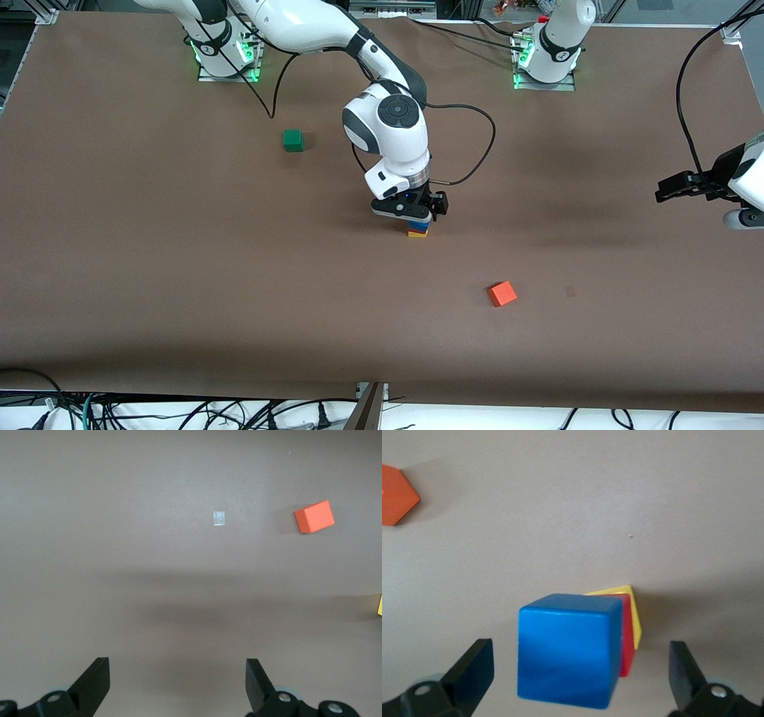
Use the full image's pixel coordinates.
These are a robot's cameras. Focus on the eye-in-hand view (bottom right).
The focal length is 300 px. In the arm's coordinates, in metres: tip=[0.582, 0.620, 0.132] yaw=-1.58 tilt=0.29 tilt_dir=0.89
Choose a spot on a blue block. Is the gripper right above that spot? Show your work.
Blue block: pixel (568, 650)
Where the gripper would land: (585, 648)
Gap right in the picture ~ -0.004 m
Gap up in the picture ~ 0.003 m
Picture right, in the arm's axes = (cos(yaw), sin(yaw)) = (cos(-1.58), sin(-1.58)) = (-0.009, -1.000)
Picture up, in the arm's axes = (-sin(yaw), cos(yaw)) = (1.000, -0.009)
Move = gap right * picture right + gap up * picture up = -0.004 * (-0.009, -1.000) + 0.003 * (1.000, -0.009) = (0.003, 0.004) m
Target = tip + move = (0.582, 0.620) + (0.003, 0.004) = (0.585, 0.624) m
Distance to move = sqrt(0.003**2 + 0.004**2) = 0.005 m
Lined up (within 0.02 m)? 0.005 < 0.02, so yes
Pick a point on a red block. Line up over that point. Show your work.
Red block: pixel (626, 635)
Where the gripper would land: (585, 648)
Gap right in the picture ~ 0.017 m
Gap up in the picture ~ -0.002 m
Picture right, in the arm's axes = (cos(yaw), sin(yaw)) = (cos(-1.58), sin(-1.58)) = (-0.009, -1.000)
Picture up, in the arm's axes = (-sin(yaw), cos(yaw)) = (1.000, -0.009)
Move = gap right * picture right + gap up * picture up = 0.017 * (-0.009, -1.000) + (-0.002) * (1.000, -0.009) = (-0.002, -0.017) m
Target = tip + move = (0.582, 0.620) + (-0.002, -0.017) = (0.580, 0.603) m
Distance to move = sqrt((-0.002)**2 + (-0.017)**2) = 0.017 m
Lined up before the move (within 0.02 m)? 0.017 < 0.02, so yes
